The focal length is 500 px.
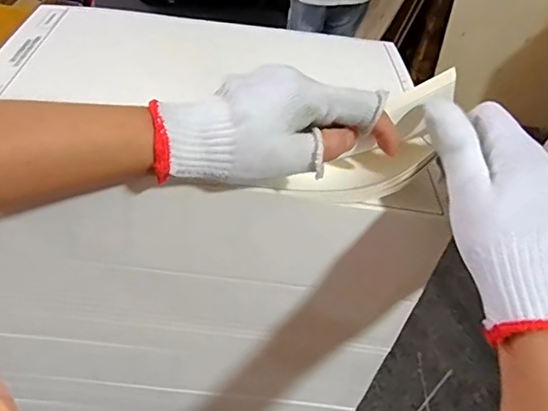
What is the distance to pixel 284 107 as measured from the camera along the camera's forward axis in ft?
0.989

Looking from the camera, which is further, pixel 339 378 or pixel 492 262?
pixel 339 378

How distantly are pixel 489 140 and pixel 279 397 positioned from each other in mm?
344

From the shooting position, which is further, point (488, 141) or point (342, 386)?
point (342, 386)

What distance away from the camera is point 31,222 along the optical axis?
1.183 feet

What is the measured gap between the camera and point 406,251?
0.377m

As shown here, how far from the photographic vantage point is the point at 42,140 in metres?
0.274

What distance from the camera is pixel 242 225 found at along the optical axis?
362 millimetres

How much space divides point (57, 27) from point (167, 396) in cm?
40.2

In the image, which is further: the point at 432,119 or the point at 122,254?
the point at 122,254

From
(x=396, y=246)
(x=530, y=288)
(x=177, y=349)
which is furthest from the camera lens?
(x=177, y=349)

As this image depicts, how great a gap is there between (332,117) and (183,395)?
36.9cm

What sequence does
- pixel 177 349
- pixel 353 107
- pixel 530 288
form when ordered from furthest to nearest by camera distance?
pixel 177 349 → pixel 353 107 → pixel 530 288

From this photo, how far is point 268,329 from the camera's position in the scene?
449 mm

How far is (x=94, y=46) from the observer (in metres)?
0.473

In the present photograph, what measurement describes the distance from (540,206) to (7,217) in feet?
1.154

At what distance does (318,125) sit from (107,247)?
189 millimetres

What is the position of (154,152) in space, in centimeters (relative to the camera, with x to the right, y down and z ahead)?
(-7.3, -3.2, 29.5)

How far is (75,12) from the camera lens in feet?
1.633

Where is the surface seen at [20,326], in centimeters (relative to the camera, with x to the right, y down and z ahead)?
(-23.9, 11.4, 45.4)

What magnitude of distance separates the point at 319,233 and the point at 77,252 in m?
0.189

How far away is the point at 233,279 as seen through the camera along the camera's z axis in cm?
40.5

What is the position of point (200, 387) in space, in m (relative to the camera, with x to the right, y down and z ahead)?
(-0.078, 0.188, 0.524)
